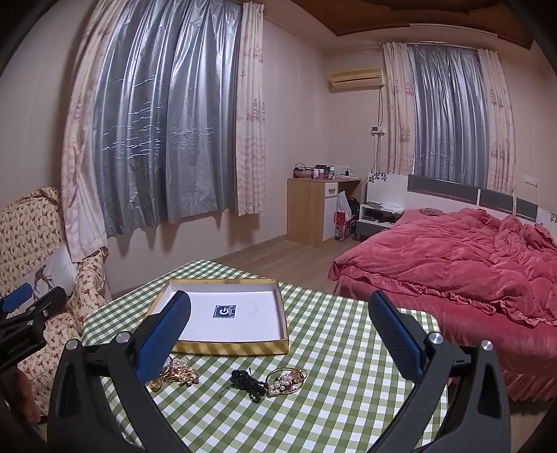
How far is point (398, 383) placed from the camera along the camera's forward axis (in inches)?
9.60

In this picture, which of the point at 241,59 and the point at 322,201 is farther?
the point at 322,201

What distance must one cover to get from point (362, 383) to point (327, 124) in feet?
9.857

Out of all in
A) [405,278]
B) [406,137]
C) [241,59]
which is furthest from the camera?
[406,137]

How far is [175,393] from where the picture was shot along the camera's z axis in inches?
9.25

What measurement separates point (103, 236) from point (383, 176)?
9.012 feet

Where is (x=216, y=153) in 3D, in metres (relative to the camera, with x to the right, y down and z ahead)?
(-0.487, -0.623, 1.563)

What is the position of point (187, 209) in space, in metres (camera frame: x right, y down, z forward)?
(-0.686, -0.177, 1.523)

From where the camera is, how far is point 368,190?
2.505 metres

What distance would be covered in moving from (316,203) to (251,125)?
101.8 cm

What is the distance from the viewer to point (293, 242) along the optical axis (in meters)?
2.447

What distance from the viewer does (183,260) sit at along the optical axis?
1.615 m

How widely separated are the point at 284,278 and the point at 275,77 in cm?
200.2

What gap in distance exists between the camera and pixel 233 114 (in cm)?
149.4

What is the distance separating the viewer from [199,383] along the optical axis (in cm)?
26.4

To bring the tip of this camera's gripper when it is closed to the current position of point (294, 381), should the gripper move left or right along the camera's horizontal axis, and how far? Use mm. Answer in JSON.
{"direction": "right", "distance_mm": 25}

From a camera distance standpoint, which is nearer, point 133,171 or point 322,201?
point 133,171

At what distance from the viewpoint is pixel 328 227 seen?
7.404ft

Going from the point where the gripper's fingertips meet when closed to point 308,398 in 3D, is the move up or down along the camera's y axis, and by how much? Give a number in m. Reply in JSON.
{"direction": "down", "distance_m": 0.209}

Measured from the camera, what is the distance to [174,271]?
2.013 feet

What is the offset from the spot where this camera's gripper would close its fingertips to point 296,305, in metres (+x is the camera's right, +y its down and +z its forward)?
(0.043, 0.133, 0.352)

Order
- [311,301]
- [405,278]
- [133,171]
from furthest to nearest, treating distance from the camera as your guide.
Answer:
[133,171] > [405,278] > [311,301]

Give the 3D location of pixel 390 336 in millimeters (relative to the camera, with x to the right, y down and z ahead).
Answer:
(50, 46, 79)

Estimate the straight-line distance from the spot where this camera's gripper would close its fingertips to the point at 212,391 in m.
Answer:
0.262

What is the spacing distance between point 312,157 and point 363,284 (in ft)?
6.983

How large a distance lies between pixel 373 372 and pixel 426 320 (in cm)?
21.0

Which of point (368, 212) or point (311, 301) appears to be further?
point (368, 212)
